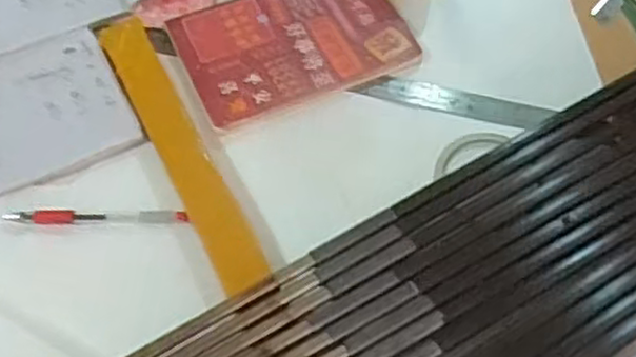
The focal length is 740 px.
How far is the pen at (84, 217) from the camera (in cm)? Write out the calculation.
Opposite edges: (1, 216), (189, 217)
True size across the view ≈ 14.3 cm
Apparent size = √((189 − 1)² + (217 − 216)²) = 188 px
Distance from the camera = focal length × true size / apparent size = 740 × 14.3 / 188 = 56.3 cm
